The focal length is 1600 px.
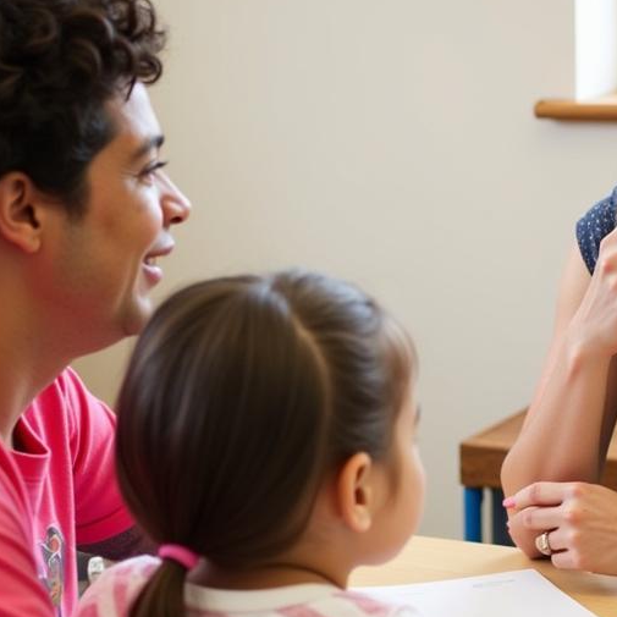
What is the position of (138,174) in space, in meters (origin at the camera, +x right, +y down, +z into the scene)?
(-0.13, -0.10, 1.25)

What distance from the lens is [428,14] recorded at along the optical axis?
10.3ft

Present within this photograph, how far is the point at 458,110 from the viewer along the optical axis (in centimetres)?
315

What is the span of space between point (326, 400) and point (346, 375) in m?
0.02

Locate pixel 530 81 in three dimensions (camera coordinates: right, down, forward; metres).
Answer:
(0.42, -0.43, 3.07)

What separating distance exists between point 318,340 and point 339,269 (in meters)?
2.33

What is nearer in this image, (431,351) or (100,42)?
(100,42)

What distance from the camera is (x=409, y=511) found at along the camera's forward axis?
43.5 inches

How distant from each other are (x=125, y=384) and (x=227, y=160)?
2.41 meters

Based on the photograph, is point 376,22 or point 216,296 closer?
point 216,296

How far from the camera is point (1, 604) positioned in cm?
96

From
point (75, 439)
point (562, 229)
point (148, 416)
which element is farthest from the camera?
point (562, 229)

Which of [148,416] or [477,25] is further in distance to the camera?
[477,25]

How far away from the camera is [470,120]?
3144 mm

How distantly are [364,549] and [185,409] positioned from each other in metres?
0.17

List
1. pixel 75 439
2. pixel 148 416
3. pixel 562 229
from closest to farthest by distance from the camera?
pixel 148 416
pixel 75 439
pixel 562 229

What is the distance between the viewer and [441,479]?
3328 millimetres

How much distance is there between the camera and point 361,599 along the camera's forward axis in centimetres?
104

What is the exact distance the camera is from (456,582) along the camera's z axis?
1.59m

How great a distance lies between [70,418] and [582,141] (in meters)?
1.76

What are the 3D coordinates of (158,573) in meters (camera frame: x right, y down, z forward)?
(-0.10, 0.17, 1.05)

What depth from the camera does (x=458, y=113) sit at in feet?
10.4

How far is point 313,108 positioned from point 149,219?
210 cm
